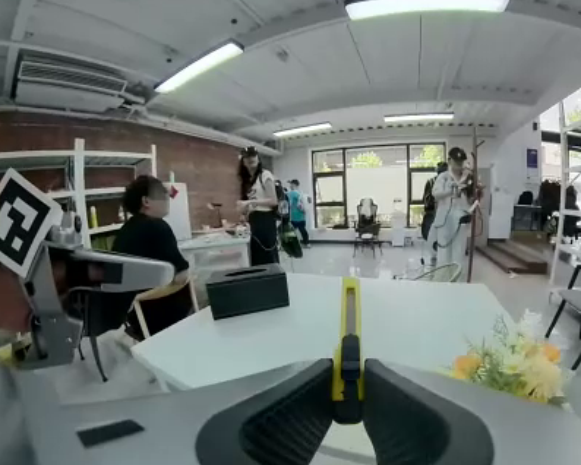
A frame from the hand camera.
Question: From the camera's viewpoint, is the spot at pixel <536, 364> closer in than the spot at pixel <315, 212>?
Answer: Yep.

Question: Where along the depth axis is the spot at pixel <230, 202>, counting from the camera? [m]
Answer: 5.06 meters.

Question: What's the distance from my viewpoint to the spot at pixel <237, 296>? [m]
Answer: 0.56 meters.

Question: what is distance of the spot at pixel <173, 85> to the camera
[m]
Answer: 2.31 meters.

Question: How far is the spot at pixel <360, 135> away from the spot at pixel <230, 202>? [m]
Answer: 3.34 meters.

